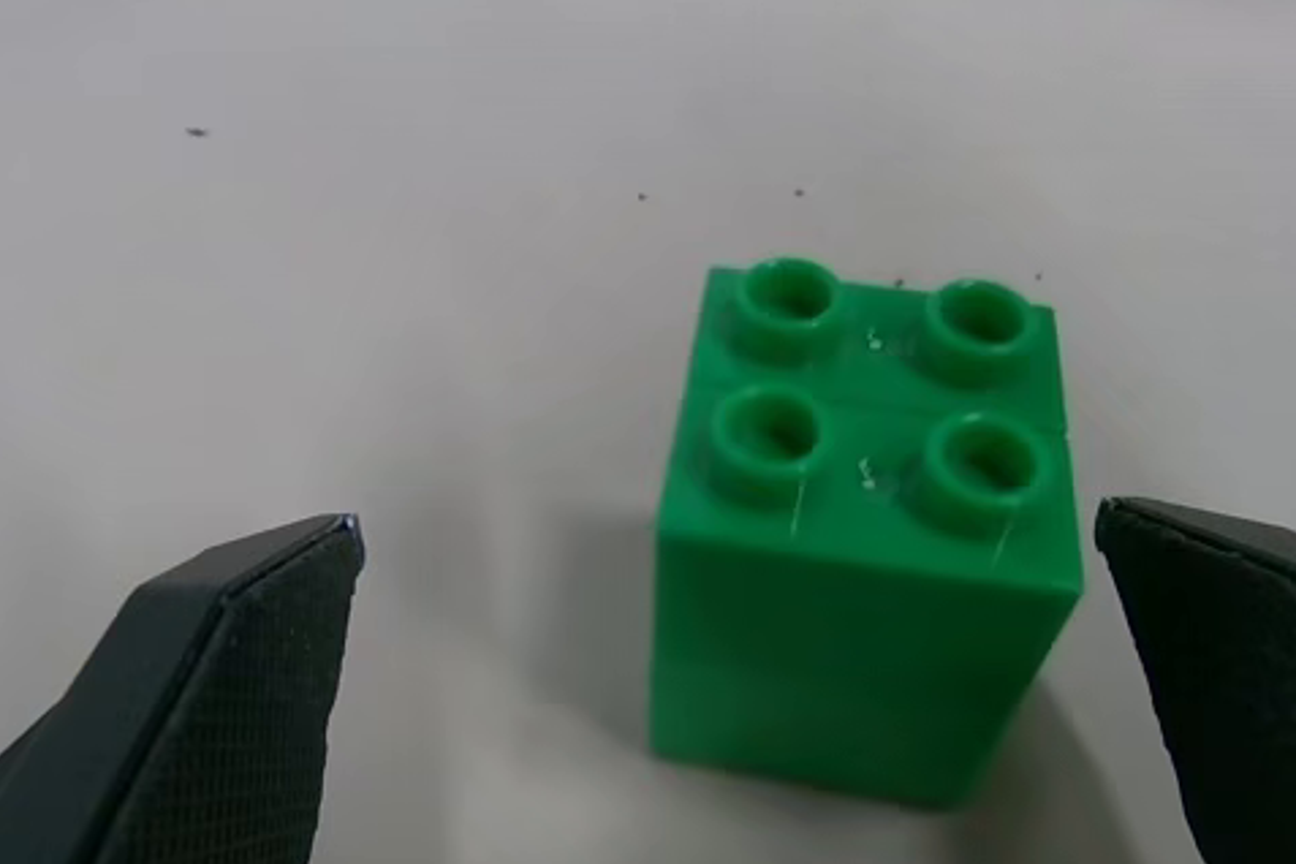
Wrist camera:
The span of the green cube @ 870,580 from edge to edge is 1.4 in.
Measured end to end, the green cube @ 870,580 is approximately 2.1 in.
